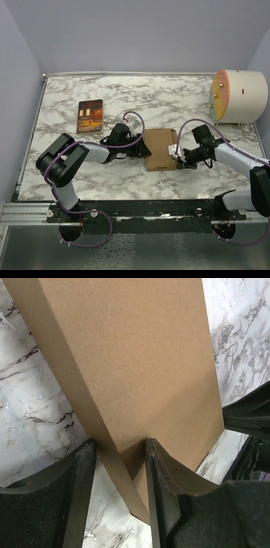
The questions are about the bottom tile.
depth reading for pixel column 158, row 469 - 0.09 meters
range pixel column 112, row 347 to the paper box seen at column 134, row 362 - 0.02 meters
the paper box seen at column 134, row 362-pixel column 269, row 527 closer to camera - Pixel column 269, row 527
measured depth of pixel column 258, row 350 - 0.39 meters
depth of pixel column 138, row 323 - 0.13 meters
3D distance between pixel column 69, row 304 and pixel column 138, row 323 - 0.04 meters
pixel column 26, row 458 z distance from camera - 0.12 meters
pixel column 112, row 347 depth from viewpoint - 0.12 meters
